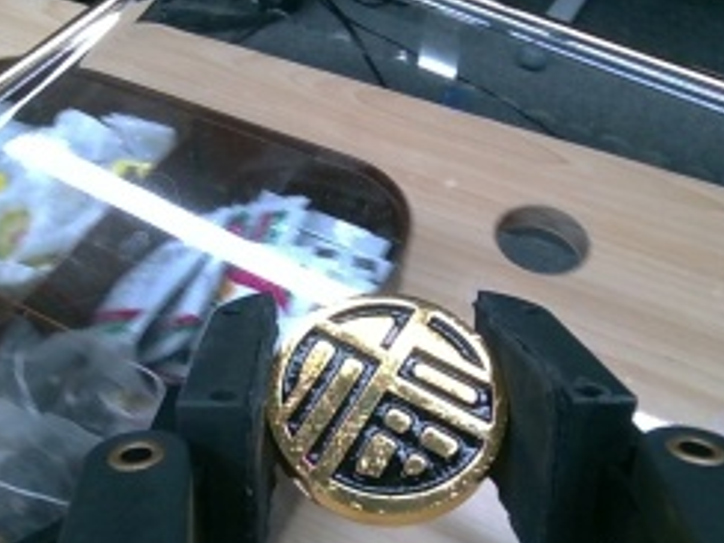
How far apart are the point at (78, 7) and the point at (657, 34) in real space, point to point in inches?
63
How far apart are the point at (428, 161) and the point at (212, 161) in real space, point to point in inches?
5
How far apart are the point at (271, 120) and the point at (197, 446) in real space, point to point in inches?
14
